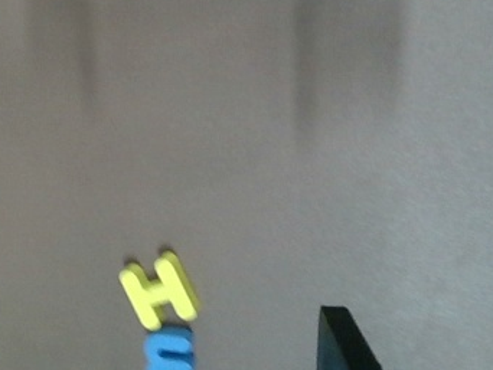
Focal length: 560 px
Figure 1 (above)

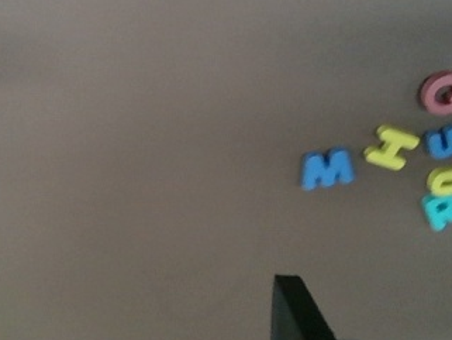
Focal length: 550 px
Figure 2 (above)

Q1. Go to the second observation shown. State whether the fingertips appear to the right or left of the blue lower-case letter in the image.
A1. left

